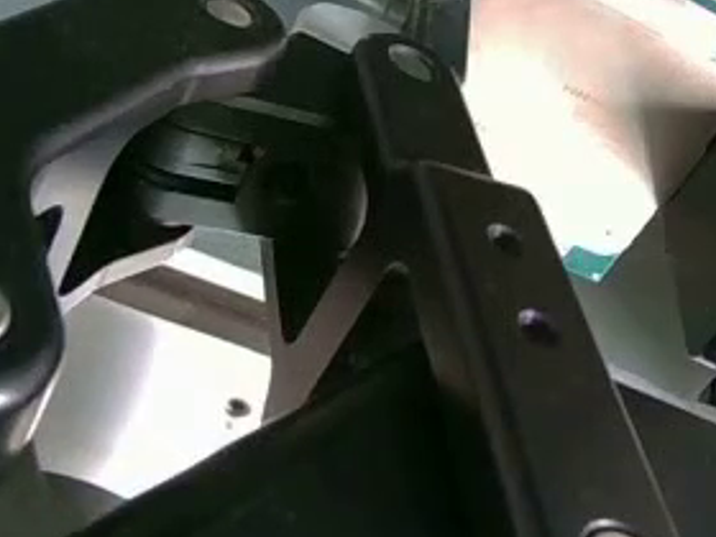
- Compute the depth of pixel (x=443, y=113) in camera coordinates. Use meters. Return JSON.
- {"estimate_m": 0.105}
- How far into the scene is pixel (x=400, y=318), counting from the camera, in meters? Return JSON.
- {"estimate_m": 0.090}
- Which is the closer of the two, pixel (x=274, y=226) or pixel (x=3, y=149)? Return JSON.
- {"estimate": "pixel (x=3, y=149)"}
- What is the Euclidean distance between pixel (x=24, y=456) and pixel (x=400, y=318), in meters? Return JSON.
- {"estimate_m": 0.031}
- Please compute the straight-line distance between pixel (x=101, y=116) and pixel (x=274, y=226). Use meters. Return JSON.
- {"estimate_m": 0.030}
